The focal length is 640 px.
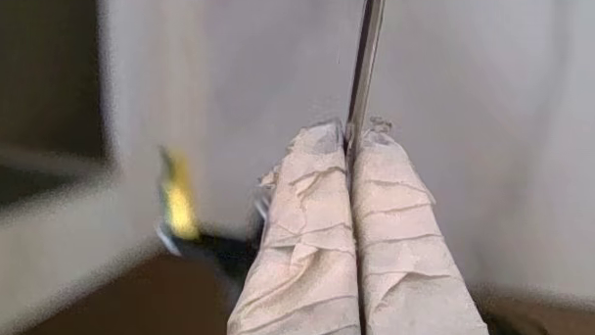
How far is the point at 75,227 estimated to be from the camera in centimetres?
67.2

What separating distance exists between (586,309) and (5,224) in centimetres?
63.4

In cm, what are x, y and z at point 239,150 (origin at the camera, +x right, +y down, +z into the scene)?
(-7.7, -2.2, 84.0)

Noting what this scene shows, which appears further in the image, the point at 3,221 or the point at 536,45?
the point at 536,45

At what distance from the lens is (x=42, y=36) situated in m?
0.75

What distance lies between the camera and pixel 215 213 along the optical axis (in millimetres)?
866

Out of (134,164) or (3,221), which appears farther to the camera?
(134,164)

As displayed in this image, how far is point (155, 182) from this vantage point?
2.681ft

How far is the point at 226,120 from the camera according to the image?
0.84 meters

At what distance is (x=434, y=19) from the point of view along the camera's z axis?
73.5cm

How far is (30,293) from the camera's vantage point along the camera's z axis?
1.986ft

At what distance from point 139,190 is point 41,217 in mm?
176

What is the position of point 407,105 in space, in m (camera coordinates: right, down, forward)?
(0.130, -0.073, 0.760)

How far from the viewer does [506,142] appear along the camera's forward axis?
0.73 metres

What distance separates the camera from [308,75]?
31.24 inches

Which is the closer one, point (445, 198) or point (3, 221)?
point (3, 221)

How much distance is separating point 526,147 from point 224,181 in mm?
380

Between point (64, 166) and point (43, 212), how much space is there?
0.517 feet

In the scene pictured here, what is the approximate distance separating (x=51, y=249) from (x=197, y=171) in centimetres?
26.0

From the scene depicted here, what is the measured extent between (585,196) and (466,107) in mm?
163

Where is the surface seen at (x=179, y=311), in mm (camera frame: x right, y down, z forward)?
(-287, 349, 1538)
